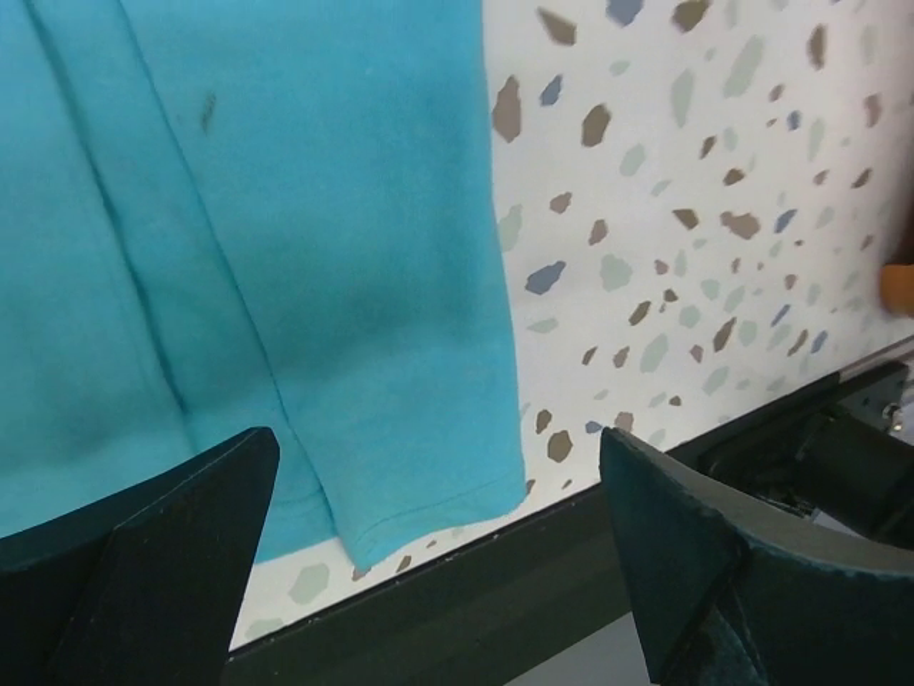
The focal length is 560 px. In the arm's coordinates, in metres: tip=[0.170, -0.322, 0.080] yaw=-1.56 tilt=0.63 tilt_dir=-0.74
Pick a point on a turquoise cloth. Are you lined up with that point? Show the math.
Turquoise cloth: pixel (249, 227)
Going straight down, the gripper lands at: (361, 352)
Error right in the image ≈ -0.032 m
Error up in the image ≈ 0.048 m
Image right, in the arm's axes = (cos(yaw), sin(yaw)) = (cos(-1.56), sin(-1.56)) = (0.011, -1.000)
Image up, in the arm's axes = (-sin(yaw), cos(yaw)) = (1.000, 0.011)
Move = error right · image right + error up · image up = -0.032 · (0.011, -1.000) + 0.048 · (1.000, 0.011) = (0.048, 0.033) m
Goal = tip + move = (0.170, -0.322) + (0.048, 0.033) = (0.218, -0.289) m
Length of the move = √(0.048² + 0.033²) = 0.058 m
Lined up (within 0.02 m)? 0.058 ≥ 0.02, so no
